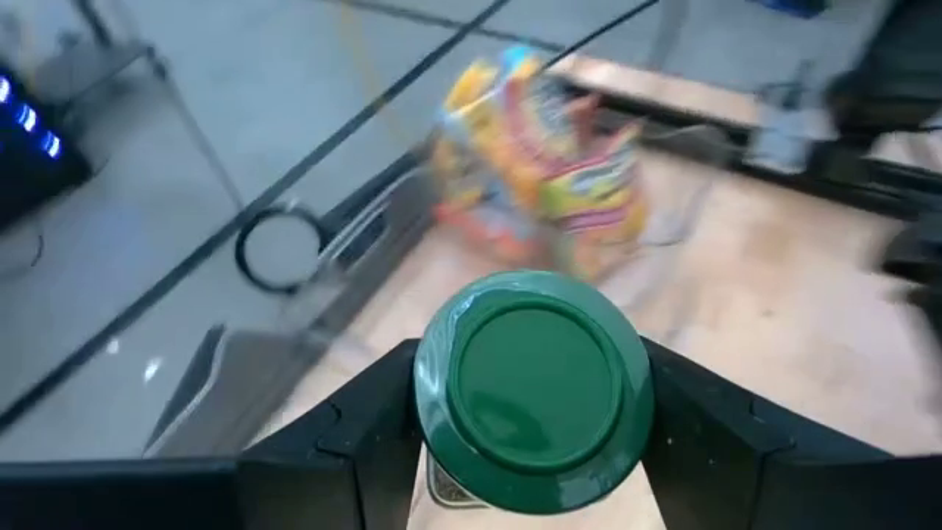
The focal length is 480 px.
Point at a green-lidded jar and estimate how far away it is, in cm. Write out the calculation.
Position in the image: (535, 395)
Edges: (417, 392), (651, 392)
Size in pixels = 651 - 417 = 234 px
True size ≈ 4.2 cm
Distance from the camera = focal length × true size / size in pixels = 480 × 4.2 / 234 = 8.6 cm
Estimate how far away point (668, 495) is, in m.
0.082
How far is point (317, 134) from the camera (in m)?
1.986
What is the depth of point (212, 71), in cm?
236.9
